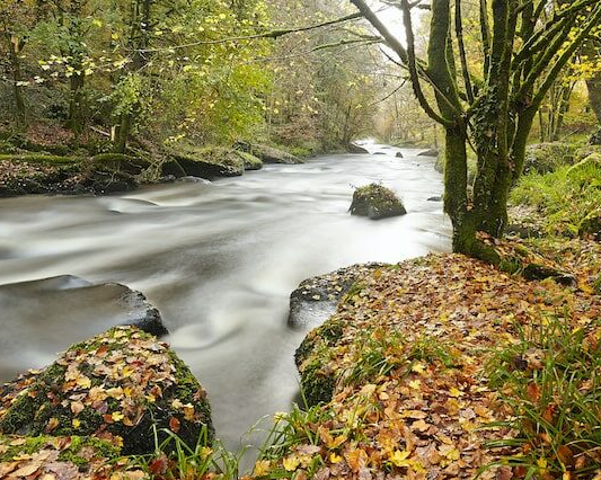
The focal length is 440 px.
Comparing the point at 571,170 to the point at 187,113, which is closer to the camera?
the point at 571,170

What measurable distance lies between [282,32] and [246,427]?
448cm

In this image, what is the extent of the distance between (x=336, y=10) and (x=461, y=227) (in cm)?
2247

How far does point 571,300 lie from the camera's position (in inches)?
159

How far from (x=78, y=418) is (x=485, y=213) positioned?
4970 millimetres

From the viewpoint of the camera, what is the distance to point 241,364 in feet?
18.6

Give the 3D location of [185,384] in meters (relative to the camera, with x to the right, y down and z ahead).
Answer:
(-0.98, 1.23, 3.89)

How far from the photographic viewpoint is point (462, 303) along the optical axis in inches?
177

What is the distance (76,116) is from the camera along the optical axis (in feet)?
51.5

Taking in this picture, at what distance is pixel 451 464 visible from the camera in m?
2.50

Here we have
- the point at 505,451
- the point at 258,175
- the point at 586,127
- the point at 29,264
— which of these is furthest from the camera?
the point at 258,175

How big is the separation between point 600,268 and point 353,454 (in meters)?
3.63

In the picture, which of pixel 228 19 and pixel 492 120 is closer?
pixel 492 120

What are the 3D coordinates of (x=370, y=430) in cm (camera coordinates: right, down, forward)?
(45, 121, 288)

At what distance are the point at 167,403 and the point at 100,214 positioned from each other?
947cm

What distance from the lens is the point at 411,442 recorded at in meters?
2.74

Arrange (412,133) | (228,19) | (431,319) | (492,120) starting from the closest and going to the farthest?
(431,319) → (492,120) → (228,19) → (412,133)

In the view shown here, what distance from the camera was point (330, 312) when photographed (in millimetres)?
5925

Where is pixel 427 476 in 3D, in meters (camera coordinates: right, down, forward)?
(0.70, 1.29, 2.49)

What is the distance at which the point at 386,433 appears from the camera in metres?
2.83

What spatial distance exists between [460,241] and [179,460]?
4607 mm

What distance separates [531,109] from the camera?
5.66 metres

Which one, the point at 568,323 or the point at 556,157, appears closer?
the point at 568,323
